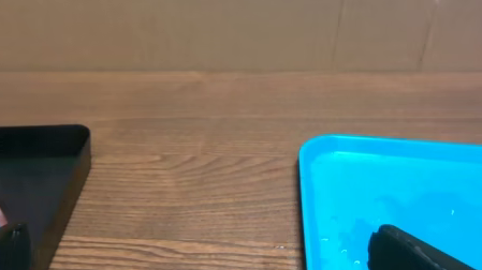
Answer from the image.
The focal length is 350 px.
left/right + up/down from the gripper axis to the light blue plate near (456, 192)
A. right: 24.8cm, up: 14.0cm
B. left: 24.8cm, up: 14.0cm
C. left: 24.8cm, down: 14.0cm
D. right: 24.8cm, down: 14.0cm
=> D. right: 24.8cm, down: 14.0cm
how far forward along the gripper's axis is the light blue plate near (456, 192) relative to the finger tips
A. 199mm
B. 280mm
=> A. 199mm
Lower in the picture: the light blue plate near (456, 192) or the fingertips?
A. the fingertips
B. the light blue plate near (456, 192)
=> A. the fingertips
